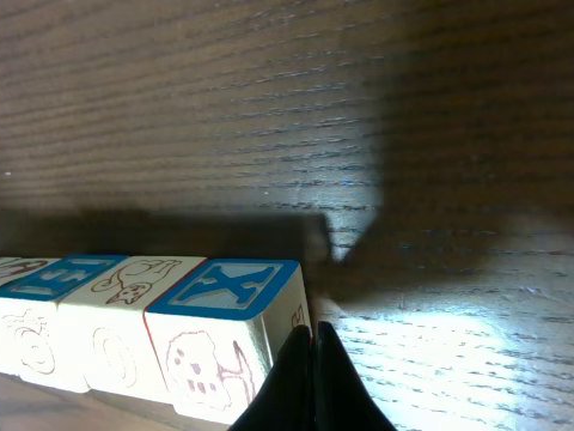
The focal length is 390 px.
Looking at this photo, what's the depth of the surface at x=315, y=169? Answer in metres. Just the number. 0.094
Looking at this photo, what's the depth of the surface at x=23, y=247? Answer in metres. Just the number. 0.157
Looking at this photo, what's the depth of the surface at x=538, y=37? Answer in metres. Just the number. 0.067
Looking at this photo, what's the depth of the surface at x=97, y=60? Answer in metres. Just the number. 0.109
Looking at this photo, what's the depth of the surface at x=262, y=186? Answer in metres. Just the number. 0.101
